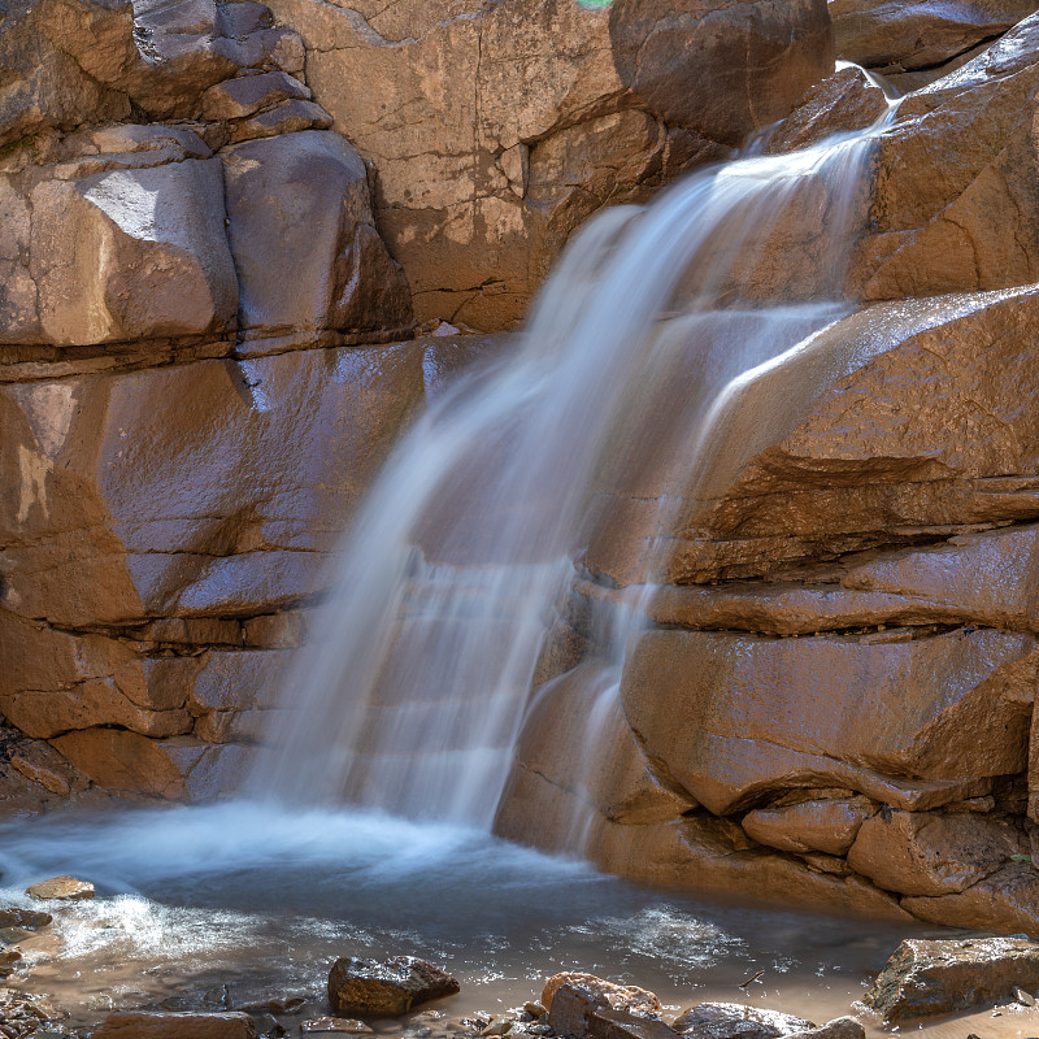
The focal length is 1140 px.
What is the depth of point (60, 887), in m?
4.770
